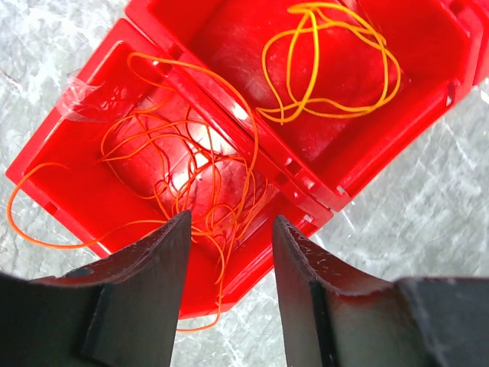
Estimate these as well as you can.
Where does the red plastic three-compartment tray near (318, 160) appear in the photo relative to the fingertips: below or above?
above
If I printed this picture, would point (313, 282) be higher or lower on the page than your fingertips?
lower
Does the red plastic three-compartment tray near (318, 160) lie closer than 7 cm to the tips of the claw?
no
